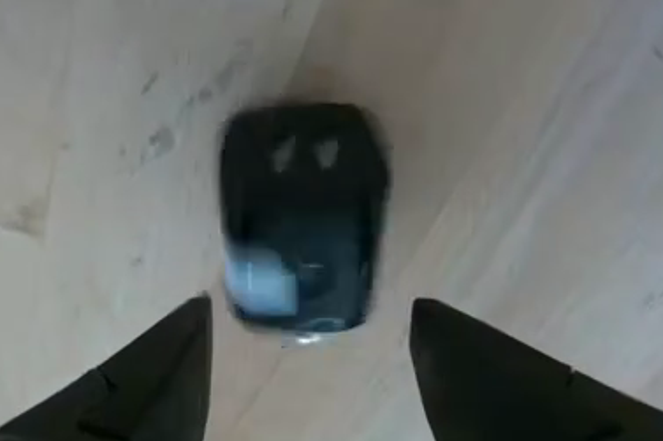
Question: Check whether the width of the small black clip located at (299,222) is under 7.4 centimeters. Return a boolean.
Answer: true

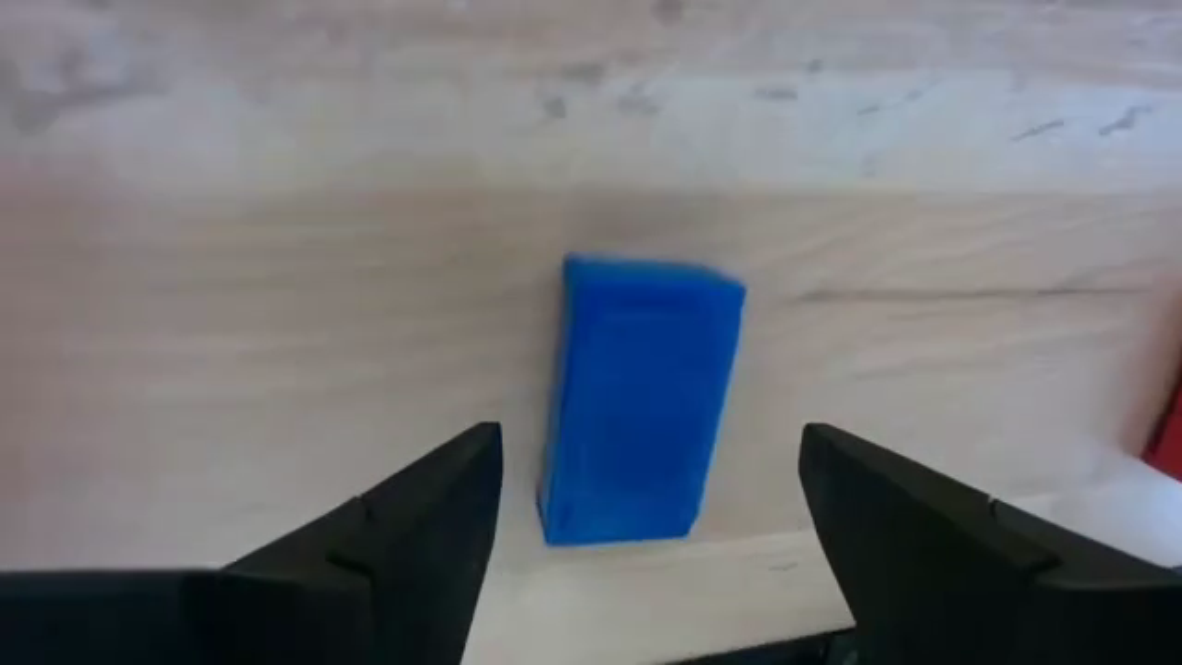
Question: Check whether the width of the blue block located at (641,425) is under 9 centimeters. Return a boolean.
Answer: true

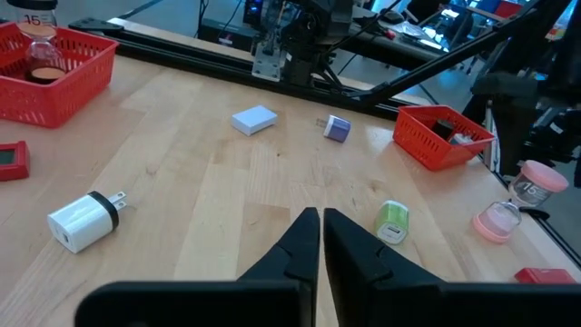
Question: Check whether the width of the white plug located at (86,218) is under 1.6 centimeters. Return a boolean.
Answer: false

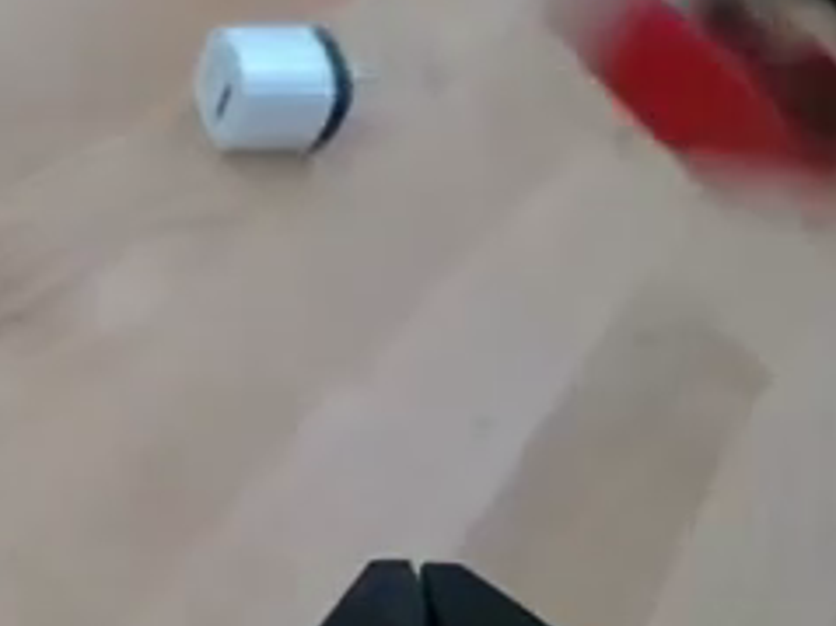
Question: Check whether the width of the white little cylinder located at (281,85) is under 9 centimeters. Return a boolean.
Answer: true

